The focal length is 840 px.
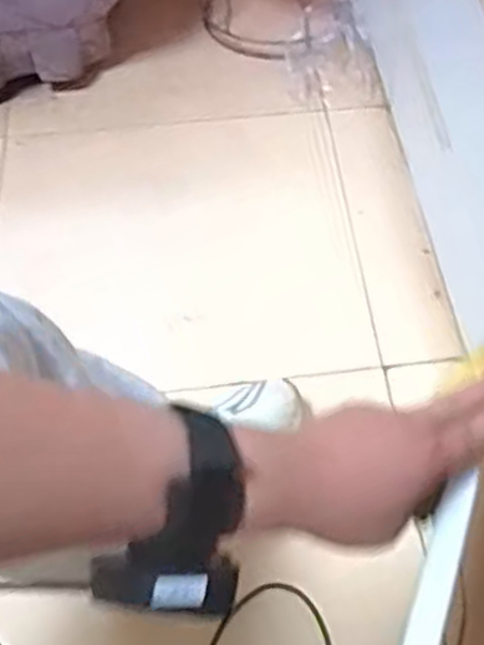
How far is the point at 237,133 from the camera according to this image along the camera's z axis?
139.9 cm

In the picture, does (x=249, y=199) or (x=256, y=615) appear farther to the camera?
(x=249, y=199)

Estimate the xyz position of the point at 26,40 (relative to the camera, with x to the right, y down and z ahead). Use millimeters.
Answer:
(-350, -463, 1407)

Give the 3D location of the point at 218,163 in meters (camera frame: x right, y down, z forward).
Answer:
(-0.037, -0.260, 1.374)

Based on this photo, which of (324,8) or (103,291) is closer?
(103,291)

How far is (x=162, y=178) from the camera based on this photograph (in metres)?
1.372

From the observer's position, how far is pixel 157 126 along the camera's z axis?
1431 millimetres

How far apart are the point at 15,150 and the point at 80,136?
0.348ft

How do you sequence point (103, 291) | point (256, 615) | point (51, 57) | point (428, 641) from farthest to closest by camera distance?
point (51, 57) > point (103, 291) > point (256, 615) > point (428, 641)

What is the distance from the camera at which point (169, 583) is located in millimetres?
407

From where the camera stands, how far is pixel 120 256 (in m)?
1.299

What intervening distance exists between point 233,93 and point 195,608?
1.162 meters

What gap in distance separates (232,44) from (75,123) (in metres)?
0.319

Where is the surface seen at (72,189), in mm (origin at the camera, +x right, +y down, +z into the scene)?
(-269, -214, 1377)

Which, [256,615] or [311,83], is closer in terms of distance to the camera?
[256,615]

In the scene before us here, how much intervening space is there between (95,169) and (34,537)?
1.105 metres

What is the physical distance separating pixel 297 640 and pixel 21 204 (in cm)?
82.8

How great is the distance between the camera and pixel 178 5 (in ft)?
5.456

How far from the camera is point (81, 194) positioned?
1.370 metres

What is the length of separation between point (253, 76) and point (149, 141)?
0.722 ft

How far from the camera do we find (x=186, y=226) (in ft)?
4.301

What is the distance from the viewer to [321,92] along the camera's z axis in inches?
56.30

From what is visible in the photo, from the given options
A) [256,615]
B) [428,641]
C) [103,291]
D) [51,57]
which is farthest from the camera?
[51,57]
